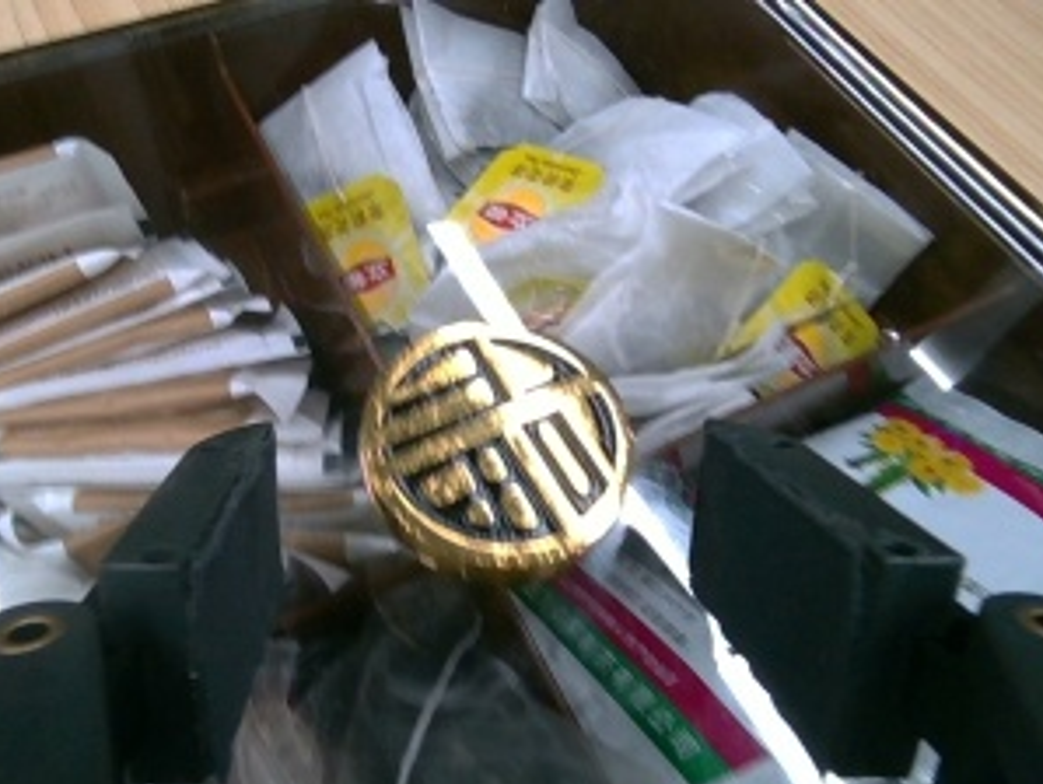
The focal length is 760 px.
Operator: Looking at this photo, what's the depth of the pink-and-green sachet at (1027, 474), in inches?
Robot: roughly 5.6 in
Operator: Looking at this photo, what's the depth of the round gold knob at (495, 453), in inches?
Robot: roughly 3.5 in
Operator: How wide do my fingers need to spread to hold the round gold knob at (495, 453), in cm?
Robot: roughly 3.1 cm
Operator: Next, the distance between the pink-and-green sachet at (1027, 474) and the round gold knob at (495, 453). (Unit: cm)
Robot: roughly 11.8 cm
